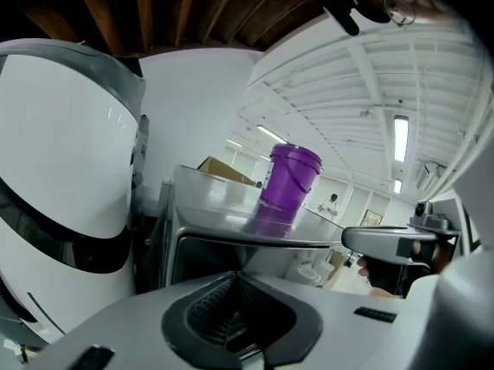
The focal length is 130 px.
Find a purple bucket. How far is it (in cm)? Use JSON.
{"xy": [296, 168], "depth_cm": 33.4}
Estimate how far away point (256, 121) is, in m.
3.483
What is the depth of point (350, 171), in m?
3.612
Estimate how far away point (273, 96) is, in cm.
201.1
